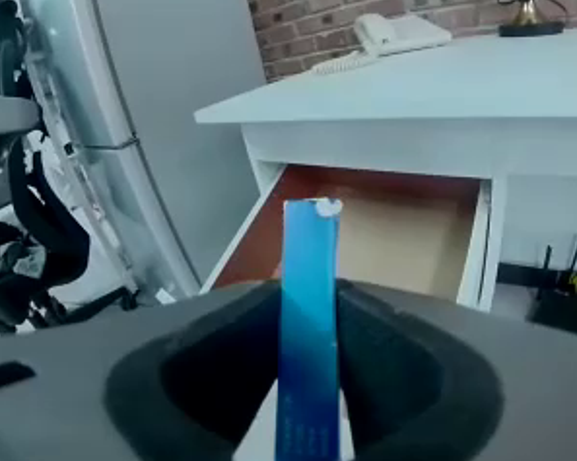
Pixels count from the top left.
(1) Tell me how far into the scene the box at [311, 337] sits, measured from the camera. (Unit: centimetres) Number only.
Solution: 11.1
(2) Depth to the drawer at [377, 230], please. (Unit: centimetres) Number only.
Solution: 41.4
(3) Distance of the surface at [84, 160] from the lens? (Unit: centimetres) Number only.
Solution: 82.9
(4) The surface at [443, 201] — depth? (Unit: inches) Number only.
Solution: 14.9
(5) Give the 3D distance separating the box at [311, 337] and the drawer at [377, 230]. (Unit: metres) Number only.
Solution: 0.327
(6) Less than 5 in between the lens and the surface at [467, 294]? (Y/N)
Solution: N.
